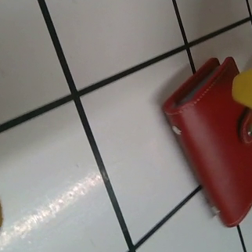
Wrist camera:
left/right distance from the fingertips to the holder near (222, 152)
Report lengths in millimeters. right by 61 mm
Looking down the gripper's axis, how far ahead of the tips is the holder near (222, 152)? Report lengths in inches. 4 in
